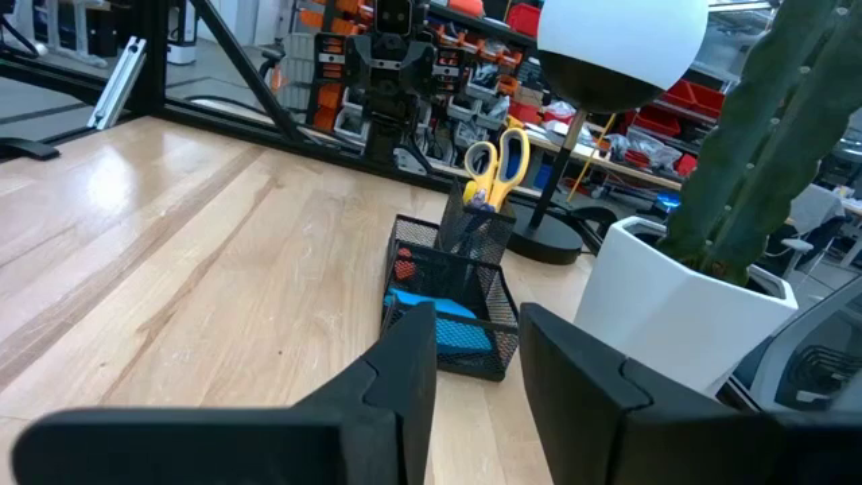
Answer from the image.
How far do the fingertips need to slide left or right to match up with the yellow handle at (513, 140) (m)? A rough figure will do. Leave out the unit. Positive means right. +0.08
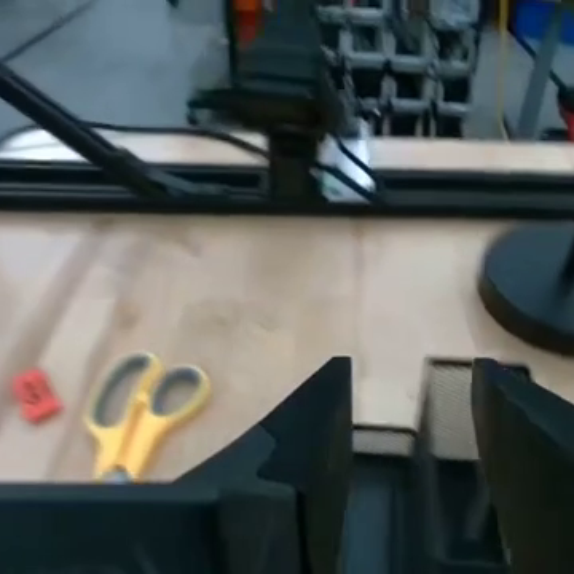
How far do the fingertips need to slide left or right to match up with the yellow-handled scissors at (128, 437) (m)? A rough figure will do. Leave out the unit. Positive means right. -0.16
